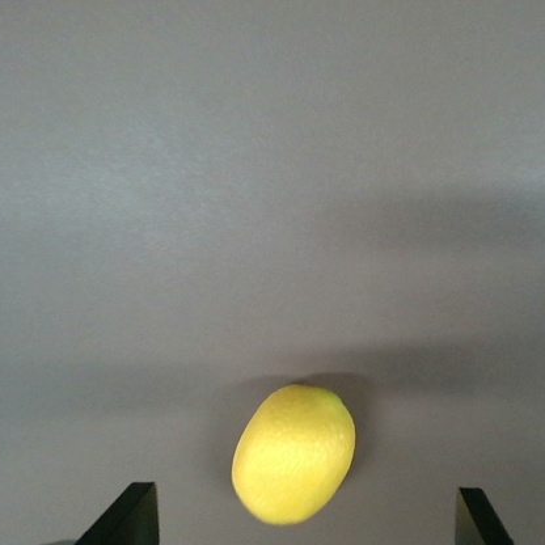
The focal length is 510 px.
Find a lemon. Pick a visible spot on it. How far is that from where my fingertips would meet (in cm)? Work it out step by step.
Where the fingertips would meet: pixel (307, 512), depth ≈ 16.4 cm
Lemon: pixel (292, 457), depth ≈ 26.6 cm
Ahead = object depth - fingertip depth = 26.6 - 16.4 = 10.2 cm
Right of the fingertips ≈ -1.4 cm
Down from the fingertips ≈ 1.0 cm
Distance = sqrt(ahead^2 + right^2 + down^2) = sqrt(10.2^2 + (-1.4)^2 + 1.0^2) = 10.3 cm
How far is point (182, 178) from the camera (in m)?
0.285
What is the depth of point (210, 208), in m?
0.289
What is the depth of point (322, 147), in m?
0.283
